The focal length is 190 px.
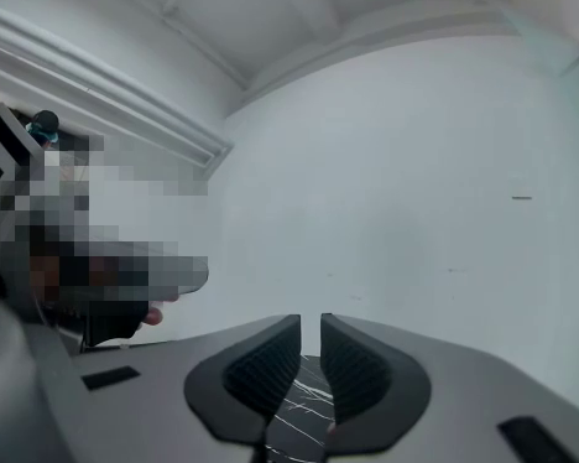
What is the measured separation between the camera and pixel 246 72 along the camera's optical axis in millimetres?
1834

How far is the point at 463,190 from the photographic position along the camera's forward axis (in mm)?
508

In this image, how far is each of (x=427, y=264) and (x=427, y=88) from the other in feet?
2.725

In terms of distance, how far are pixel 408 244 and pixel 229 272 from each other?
42.03 inches

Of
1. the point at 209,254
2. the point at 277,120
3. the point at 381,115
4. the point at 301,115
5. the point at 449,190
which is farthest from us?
the point at 209,254

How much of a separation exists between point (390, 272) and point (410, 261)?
86 mm

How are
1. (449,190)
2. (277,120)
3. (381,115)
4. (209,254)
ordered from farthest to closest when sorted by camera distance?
(209,254), (277,120), (381,115), (449,190)

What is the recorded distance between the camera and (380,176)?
72.3cm

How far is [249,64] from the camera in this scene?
1.733 m

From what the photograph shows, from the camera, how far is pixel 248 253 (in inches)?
44.92

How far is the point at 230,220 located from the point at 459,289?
1.330 meters

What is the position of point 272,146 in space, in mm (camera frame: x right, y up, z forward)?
(-119, 567, 1184)

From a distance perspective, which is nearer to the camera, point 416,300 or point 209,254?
point 416,300

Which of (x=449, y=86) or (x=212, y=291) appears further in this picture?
(x=212, y=291)

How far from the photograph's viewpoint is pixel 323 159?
918 mm

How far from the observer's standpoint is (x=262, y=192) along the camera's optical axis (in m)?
1.153

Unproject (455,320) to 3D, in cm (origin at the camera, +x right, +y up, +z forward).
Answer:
(56.0, -31.4, 46.3)

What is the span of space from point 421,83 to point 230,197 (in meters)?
1.391

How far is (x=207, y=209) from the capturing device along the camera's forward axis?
1.568 m

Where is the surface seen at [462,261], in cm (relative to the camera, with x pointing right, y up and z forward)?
(59.0, -11.2, 48.6)

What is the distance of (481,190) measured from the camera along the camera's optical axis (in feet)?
1.518

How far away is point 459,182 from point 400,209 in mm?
257
